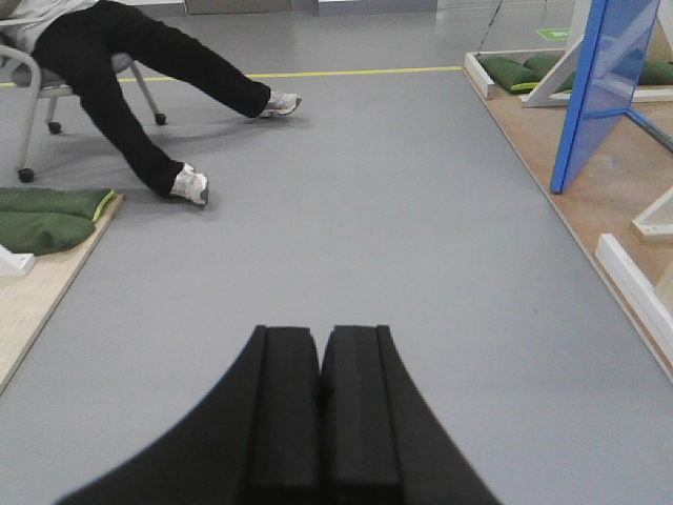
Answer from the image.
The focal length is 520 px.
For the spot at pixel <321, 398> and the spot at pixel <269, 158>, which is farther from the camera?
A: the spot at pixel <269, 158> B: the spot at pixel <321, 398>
A: the spot at pixel <269, 158>
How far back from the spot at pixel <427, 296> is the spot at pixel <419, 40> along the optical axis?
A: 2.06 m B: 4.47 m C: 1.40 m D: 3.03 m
A: 2.06 m
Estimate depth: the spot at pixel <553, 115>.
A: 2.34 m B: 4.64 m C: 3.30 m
A: 2.34 m
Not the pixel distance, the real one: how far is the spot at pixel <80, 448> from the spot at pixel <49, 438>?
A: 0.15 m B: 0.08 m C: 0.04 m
B: 0.08 m
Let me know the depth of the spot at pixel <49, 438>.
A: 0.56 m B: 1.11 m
B: 1.11 m
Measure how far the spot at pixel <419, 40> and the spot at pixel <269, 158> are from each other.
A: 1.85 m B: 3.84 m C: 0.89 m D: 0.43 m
A: 1.85 m
